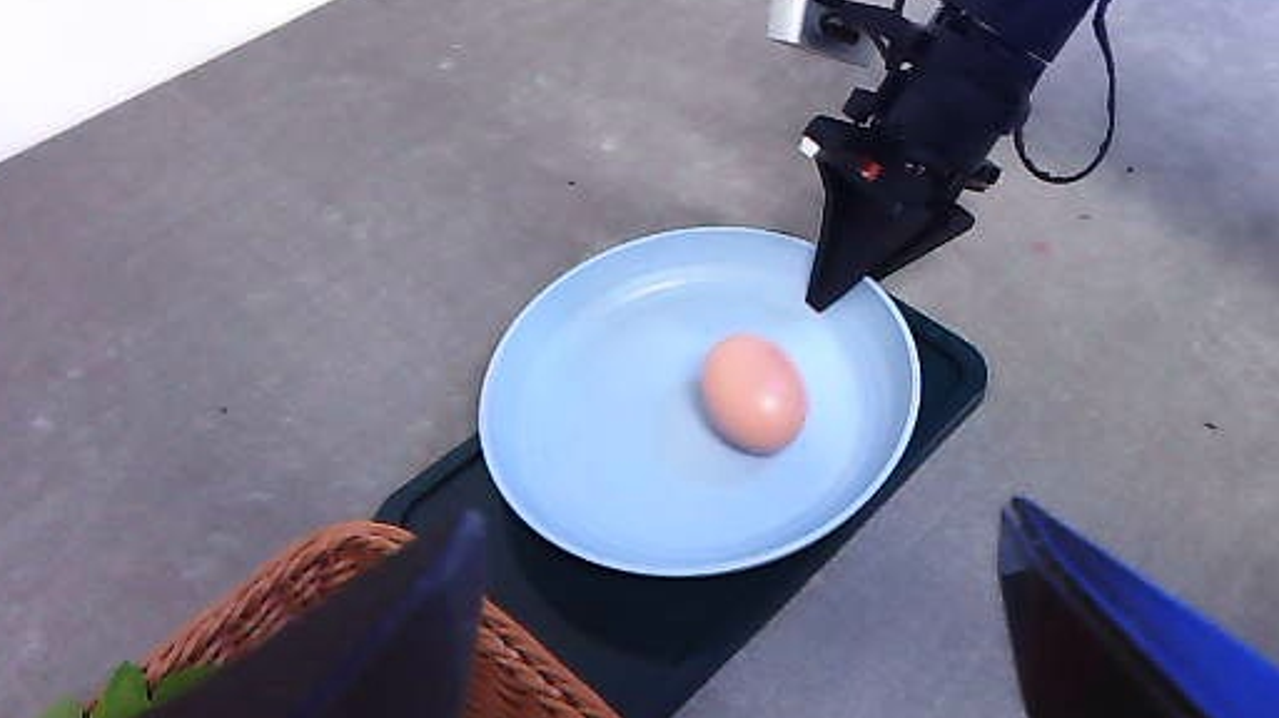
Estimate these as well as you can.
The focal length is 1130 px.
[request] The plate less wide than 4 in?
a. No
b. Yes
[reply] a
[request] Can you tell whether the tan egg at column 756, row 400 is broader than 3.3 in?
a. Yes
b. No
[reply] b
